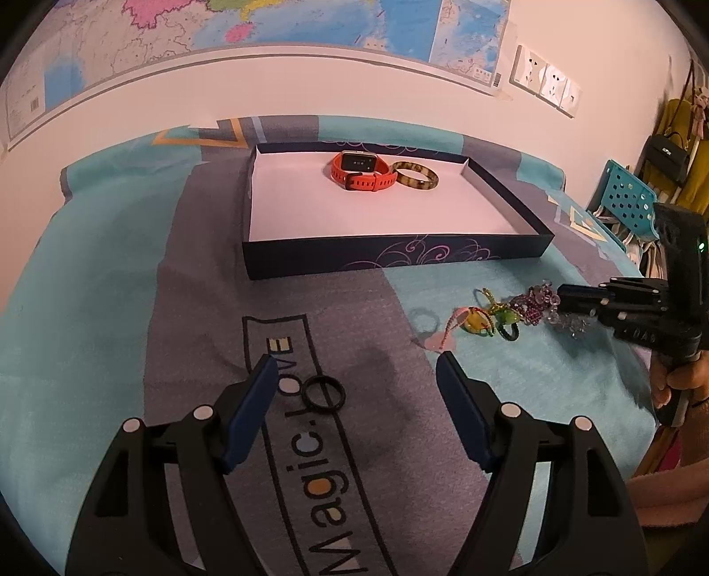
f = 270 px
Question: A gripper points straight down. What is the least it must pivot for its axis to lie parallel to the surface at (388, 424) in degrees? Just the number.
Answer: 90

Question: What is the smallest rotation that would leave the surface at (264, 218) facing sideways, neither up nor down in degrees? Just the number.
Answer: 89

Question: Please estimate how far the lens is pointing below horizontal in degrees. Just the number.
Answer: 48

